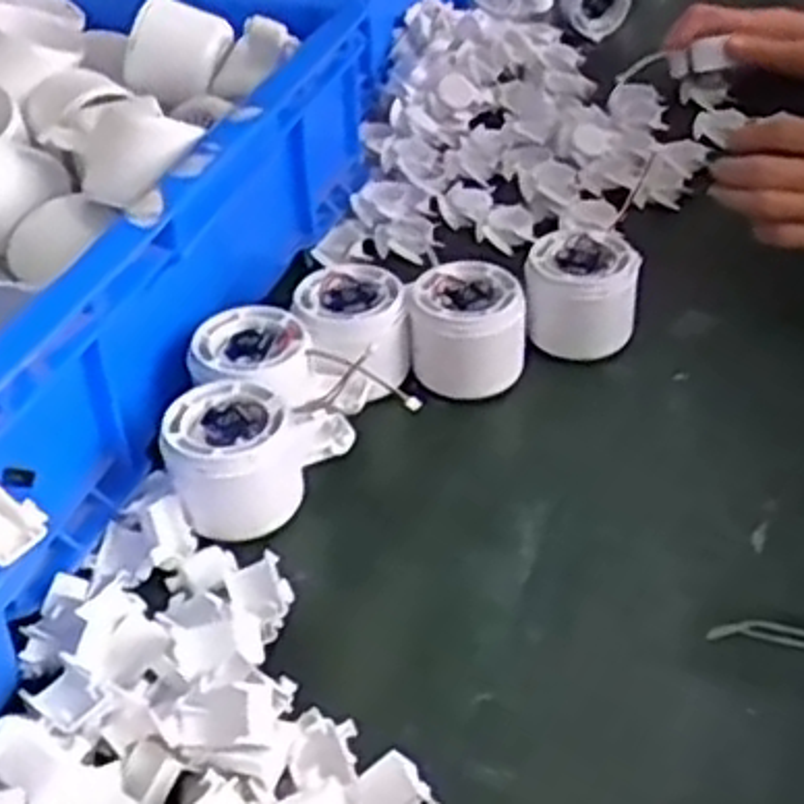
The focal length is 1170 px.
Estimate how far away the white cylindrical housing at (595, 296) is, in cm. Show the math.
Edges: (582, 228), (582, 361)
Actual size ≈ 7.2 cm
Size in the image = 361 − 228 = 133 px
Distance from the camera = focal length × actual size / size in the image = 1170 × 7.2 / 133 = 63.3 cm
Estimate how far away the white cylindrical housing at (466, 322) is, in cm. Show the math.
Edges: (466, 260), (466, 401)
Actual size ≈ 7.3 cm
Size in the image = 401 − 260 = 141 px
Distance from the camera = focal length × actual size / size in the image = 1170 × 7.3 / 141 = 60.6 cm
